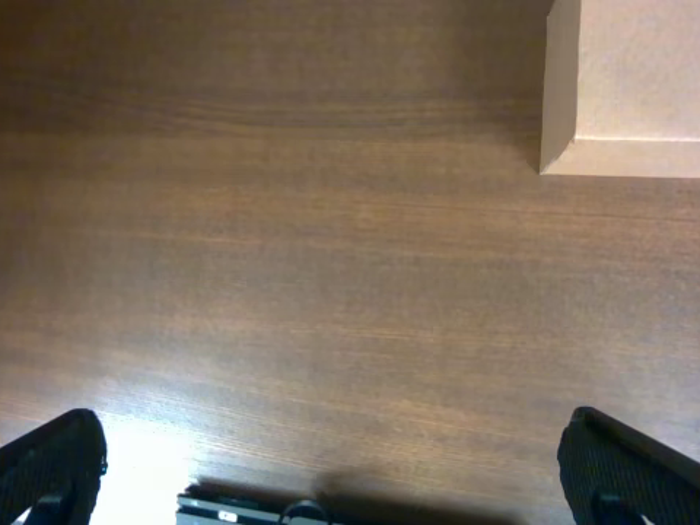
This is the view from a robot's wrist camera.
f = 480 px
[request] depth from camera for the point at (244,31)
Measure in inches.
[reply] Close to 17.4 inches.
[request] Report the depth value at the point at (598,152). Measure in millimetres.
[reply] 312 millimetres.
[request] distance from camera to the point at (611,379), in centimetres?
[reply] Depth: 36.6 centimetres.
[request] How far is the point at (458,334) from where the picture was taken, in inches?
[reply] It's roughly 15.3 inches from the lens.
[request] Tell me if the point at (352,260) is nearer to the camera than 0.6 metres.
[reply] Yep
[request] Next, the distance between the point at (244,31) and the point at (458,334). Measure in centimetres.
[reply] Straight line: 33.9 centimetres.
